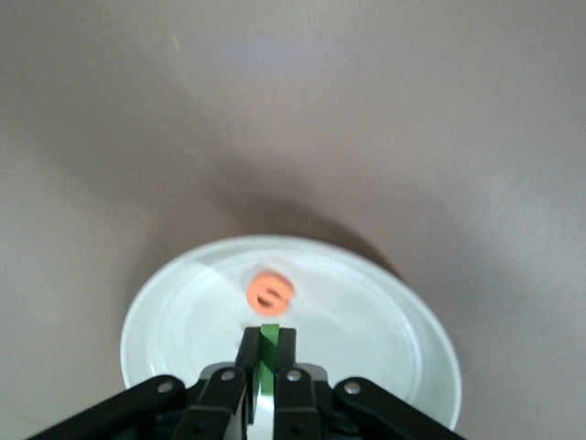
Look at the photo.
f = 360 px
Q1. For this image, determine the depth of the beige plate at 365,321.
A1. Close to 8.0 in.

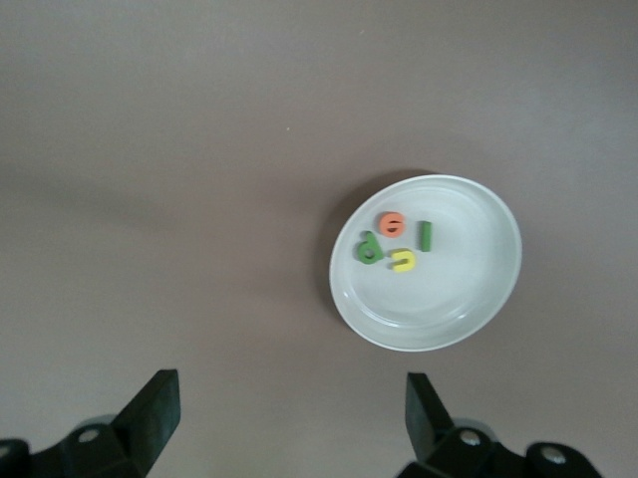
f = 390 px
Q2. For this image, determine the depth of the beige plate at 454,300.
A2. Close to 16.9 in.

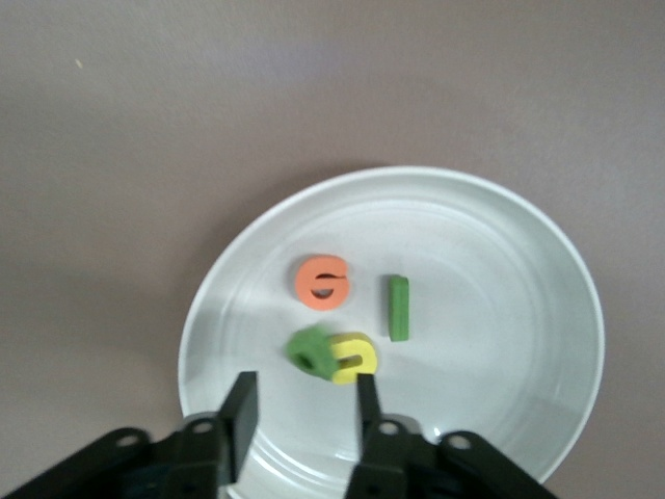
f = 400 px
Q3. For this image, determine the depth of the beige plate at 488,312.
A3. Close to 8.0 in.

